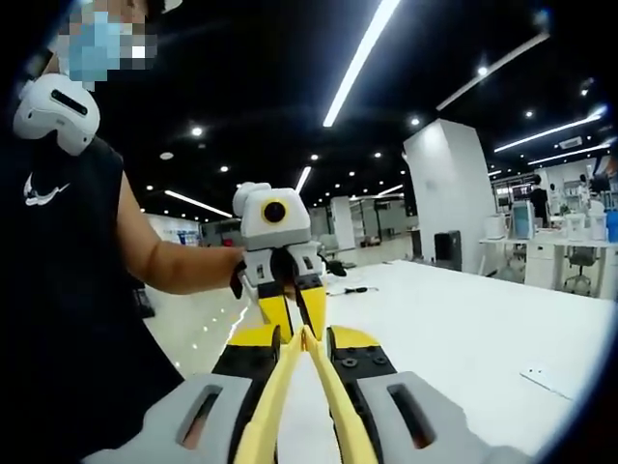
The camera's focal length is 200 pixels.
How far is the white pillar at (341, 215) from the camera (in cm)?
580.8
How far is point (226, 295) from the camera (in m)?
4.417
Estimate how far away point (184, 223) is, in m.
5.439
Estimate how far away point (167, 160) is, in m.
2.912
